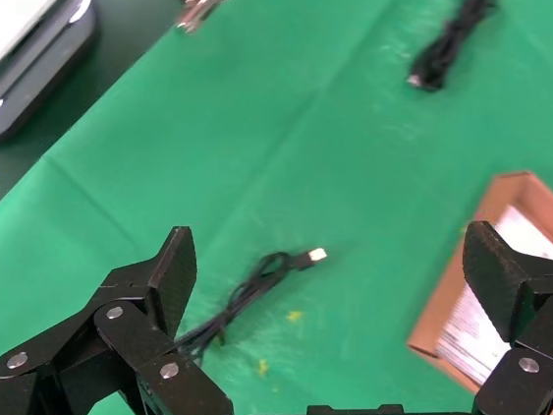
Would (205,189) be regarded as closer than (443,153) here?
Yes

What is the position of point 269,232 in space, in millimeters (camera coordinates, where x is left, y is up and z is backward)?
(6, -25, -430)

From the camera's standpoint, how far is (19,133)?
15.89 inches

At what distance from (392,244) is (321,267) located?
8.9 cm

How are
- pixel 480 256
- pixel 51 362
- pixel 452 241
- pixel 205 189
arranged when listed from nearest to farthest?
pixel 51 362 < pixel 480 256 < pixel 205 189 < pixel 452 241

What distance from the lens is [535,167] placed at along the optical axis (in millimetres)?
541

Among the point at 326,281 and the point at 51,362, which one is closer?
the point at 51,362

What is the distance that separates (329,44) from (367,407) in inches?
15.49

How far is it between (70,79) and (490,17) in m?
0.496

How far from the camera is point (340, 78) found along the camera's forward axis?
18.24 inches

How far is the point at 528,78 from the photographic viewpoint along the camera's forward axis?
54.5 centimetres

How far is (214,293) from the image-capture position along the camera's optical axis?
0.410m

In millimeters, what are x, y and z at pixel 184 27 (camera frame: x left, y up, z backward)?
(87, 171, -413)

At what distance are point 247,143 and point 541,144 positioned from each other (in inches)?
15.70

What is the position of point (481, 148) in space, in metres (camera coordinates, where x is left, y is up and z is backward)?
(-0.254, 0.074, -0.515)

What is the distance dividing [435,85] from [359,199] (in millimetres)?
169

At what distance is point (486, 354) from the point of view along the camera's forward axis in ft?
1.634

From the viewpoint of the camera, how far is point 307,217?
17.47 inches

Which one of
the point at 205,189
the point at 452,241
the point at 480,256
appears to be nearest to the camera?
the point at 480,256

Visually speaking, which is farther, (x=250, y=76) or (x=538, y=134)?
(x=538, y=134)

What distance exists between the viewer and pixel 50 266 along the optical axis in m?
0.370

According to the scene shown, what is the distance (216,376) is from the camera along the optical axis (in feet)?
1.331

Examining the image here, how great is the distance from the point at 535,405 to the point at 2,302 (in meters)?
0.395
